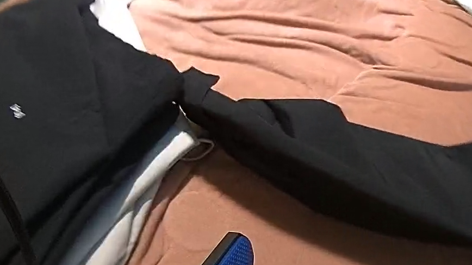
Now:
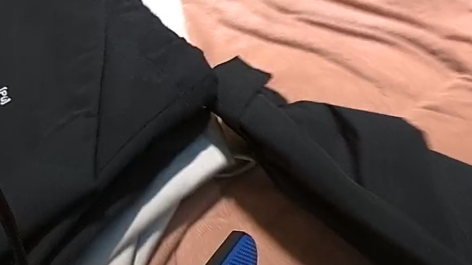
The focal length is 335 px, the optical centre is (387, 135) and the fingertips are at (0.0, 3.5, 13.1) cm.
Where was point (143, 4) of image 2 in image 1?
[116, 36]
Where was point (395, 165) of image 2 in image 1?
[324, 138]
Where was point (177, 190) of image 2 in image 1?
[161, 166]
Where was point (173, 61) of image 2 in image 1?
[151, 70]
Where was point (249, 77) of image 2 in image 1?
[203, 81]
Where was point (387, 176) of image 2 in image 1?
[319, 146]
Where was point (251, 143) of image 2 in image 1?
[213, 127]
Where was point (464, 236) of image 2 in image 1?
[389, 185]
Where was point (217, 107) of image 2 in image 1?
[184, 101]
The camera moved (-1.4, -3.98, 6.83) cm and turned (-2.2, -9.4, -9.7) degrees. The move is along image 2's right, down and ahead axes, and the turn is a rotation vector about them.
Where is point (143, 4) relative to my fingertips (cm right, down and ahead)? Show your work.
In image 1: (116, 36)
Lens distortion: too large to triangulate
Depth by eye: about 16.2 cm
Right of the camera: about -15.8 cm
Down from the camera: about -8.5 cm
From the fingertips = (right, down, depth) - fingertips = (-15.8, -8.5, 16.2) - (0.0, 3.5, 13.1) = (-15.8, -12.0, 3.1) cm
If I closed now, would that point be between the fingertips? no
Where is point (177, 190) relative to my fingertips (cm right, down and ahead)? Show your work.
In image 1: (161, 166)
Lens distortion: too large to triangulate
Depth by eye: about 14.7 cm
Right of the camera: about -10.8 cm
Down from the camera: about 2.8 cm
From the fingertips = (right, down, depth) - fingertips = (-10.8, 2.8, 14.7) - (0.0, 3.5, 13.1) = (-10.8, -0.7, 1.6) cm
If I closed now, would that point be between the fingertips? no
